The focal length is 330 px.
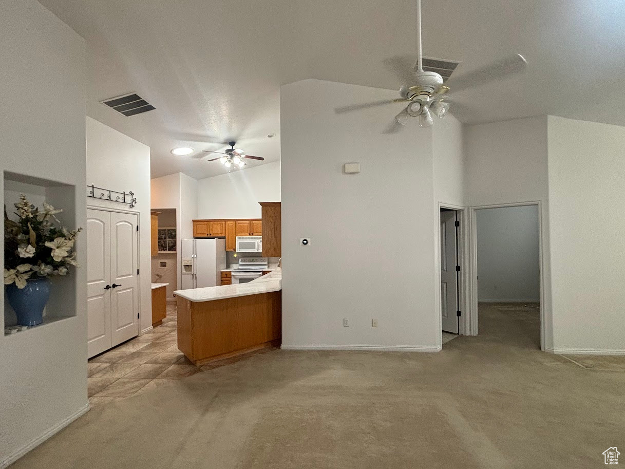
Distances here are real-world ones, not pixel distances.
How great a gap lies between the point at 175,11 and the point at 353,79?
224 centimetres

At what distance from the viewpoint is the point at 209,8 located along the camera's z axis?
8.98 ft

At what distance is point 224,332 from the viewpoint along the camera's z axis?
13.6 feet

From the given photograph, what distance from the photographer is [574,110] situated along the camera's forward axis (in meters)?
4.15

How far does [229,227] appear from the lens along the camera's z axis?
8516mm

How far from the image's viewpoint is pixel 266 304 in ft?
15.0

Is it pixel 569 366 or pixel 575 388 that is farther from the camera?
pixel 569 366

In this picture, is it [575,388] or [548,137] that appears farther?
[548,137]

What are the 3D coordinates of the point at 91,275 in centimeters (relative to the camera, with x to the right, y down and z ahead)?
(-283, 52, 427)

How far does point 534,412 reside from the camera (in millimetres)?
2812

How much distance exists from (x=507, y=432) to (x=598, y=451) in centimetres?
54

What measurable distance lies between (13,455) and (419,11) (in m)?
4.19

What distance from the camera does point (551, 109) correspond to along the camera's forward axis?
13.8 feet

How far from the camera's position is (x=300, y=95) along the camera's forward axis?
14.7 ft

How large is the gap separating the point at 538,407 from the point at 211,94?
188 inches

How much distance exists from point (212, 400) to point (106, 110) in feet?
12.0

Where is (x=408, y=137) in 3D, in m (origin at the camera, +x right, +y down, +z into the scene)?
(1.24, -1.26, 4.34)

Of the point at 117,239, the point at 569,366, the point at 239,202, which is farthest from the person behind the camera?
the point at 239,202

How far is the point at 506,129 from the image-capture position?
4754 mm

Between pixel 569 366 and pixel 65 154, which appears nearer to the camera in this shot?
pixel 65 154

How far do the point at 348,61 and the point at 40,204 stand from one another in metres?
3.35

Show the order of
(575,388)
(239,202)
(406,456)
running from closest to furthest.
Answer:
(406,456) → (575,388) → (239,202)

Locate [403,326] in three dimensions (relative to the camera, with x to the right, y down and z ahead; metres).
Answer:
(1.19, 1.20, 4.35)
